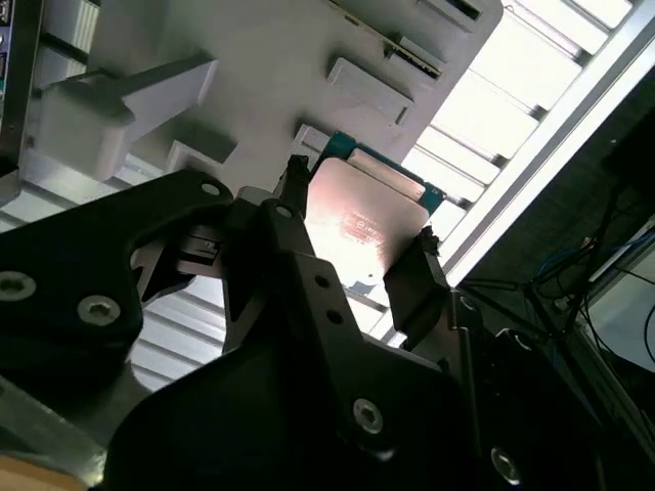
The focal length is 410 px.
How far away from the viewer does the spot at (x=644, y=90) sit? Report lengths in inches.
Looks like 39.4 inches.
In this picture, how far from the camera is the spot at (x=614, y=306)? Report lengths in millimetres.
1216 millimetres, roughly.
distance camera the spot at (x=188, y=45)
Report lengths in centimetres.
Maybe 25.9 centimetres.
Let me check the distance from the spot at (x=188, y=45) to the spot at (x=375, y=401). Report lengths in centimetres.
roughly 26.5 centimetres
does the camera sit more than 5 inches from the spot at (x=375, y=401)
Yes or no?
No.
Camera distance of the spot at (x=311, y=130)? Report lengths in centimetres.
Close to 27.1 centimetres.
